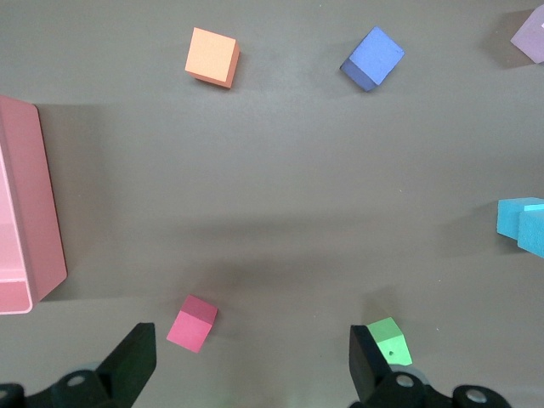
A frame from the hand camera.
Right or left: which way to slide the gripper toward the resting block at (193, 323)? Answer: left
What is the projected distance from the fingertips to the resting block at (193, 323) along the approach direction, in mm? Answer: 361 mm
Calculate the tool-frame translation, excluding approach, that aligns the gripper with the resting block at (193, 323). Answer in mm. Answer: left 124 mm and down 160 mm
